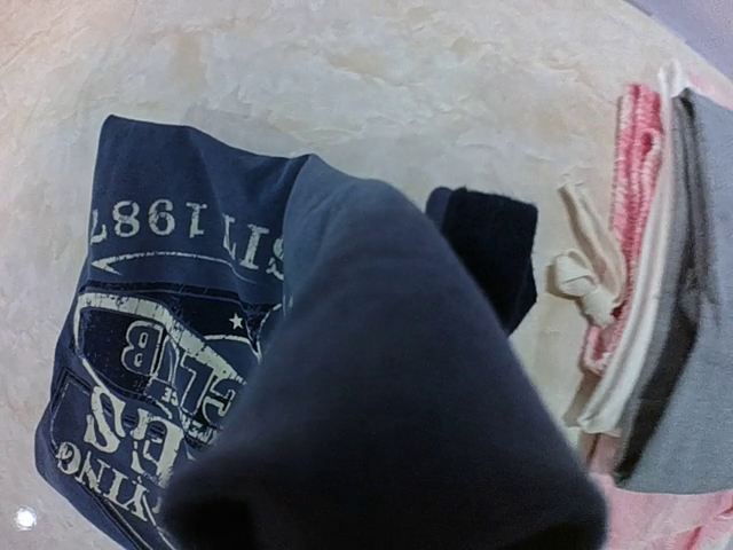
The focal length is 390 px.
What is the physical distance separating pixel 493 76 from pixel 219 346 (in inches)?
8.31

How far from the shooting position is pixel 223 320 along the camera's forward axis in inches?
6.28

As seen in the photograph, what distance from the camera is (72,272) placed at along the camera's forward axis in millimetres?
190

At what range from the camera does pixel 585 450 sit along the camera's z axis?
0.188 m

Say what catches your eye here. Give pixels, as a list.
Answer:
- navy cloth (378, 401)

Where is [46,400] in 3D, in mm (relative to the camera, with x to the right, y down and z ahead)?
(-206, 81, 181)

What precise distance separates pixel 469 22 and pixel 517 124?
7.9 cm

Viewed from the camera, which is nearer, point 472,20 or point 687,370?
point 687,370

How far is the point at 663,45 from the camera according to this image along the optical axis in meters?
0.219

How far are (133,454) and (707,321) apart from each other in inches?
10.67

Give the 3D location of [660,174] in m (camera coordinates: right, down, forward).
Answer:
(0.161, -0.055, 0.170)

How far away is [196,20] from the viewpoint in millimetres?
207

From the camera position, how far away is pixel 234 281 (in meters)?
0.160

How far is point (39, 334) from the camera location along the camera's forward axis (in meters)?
0.185

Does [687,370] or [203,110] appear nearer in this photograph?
[687,370]

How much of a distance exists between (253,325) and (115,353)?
7.3cm

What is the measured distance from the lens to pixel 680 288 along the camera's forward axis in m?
0.142
